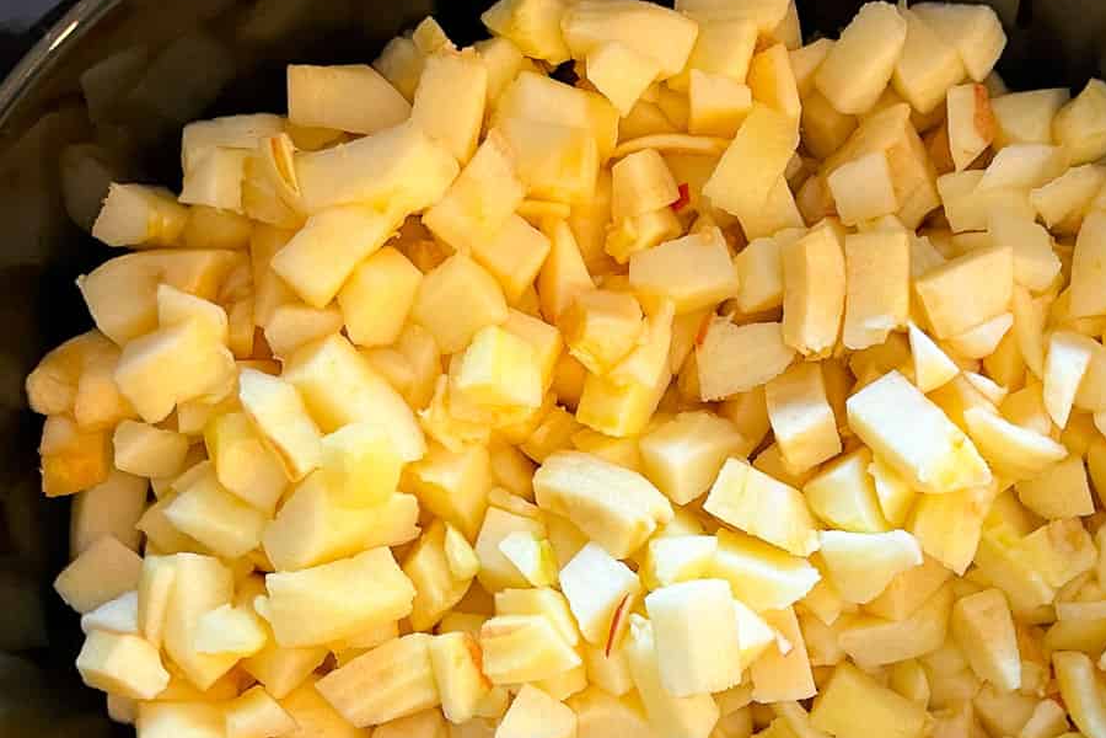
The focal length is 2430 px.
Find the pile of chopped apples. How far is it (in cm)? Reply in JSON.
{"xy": [692, 458], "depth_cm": 44.8}
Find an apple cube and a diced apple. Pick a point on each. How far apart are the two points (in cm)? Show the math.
Apple cube: pixel (143, 283), depth ≈ 44.8 cm
Diced apple: pixel (337, 598), depth ≈ 43.4 cm
Offset across the image ≈ 6.9 cm
Depth offset = 44.8 − 43.4 = 1.4 cm
Distance = √(offset across the image² + depth offset²) = √(6.9² + 1.4²) = 7.0 cm
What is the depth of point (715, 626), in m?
0.433
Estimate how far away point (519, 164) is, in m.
0.450
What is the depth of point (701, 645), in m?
0.433
